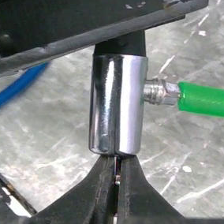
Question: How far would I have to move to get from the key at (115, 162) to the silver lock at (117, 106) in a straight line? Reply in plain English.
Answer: ~0.02 metres

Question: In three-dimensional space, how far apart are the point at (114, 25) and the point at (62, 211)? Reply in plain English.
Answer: That's roughly 0.07 metres.

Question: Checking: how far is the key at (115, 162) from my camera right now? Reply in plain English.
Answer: Depth: 0.13 metres.

